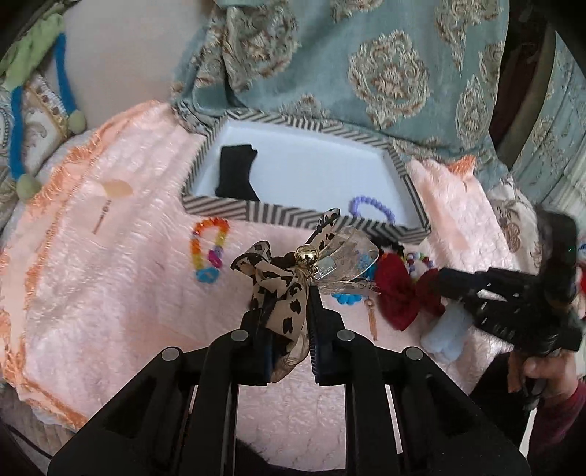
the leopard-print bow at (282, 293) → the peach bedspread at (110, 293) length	0.17m.
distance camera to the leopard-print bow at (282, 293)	0.10m.
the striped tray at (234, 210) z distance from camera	0.25m.
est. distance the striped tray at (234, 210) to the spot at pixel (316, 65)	0.36m.
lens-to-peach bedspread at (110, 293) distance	0.16m.
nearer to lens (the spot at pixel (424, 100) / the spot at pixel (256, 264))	The spot at pixel (256, 264).
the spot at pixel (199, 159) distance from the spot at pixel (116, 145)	0.21m.
